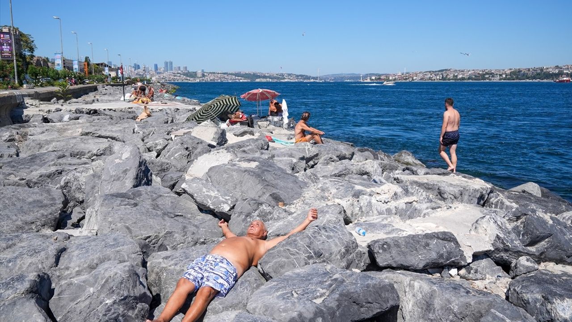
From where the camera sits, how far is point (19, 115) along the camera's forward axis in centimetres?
1672

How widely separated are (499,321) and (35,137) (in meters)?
12.1

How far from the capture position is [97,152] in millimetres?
9633

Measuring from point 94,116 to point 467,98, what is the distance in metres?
59.4

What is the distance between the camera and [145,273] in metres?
4.44

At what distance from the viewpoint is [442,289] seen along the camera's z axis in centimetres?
420

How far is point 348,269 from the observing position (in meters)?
4.65

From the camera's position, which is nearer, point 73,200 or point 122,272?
point 122,272

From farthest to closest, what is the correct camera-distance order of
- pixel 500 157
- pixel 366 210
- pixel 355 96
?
1. pixel 355 96
2. pixel 500 157
3. pixel 366 210

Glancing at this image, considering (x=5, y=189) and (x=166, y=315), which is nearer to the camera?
(x=166, y=315)

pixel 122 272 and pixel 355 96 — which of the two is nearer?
pixel 122 272

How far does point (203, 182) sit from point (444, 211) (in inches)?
136

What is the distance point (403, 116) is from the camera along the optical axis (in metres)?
34.1

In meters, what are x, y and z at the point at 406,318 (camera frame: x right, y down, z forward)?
(1.17, 1.52, 4.24)

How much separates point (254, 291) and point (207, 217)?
2.23 metres

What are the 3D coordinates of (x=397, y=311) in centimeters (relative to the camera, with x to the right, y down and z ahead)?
(108, 146, 426)

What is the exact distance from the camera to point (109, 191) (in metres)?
6.79

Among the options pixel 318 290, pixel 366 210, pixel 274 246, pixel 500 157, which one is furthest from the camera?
pixel 500 157

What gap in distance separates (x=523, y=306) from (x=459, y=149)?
49.0ft

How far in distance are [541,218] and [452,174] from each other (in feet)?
10.3

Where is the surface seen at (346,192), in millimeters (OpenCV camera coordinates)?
(897, 470, 6535)

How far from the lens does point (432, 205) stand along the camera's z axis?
20.5ft

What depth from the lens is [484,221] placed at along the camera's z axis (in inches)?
209
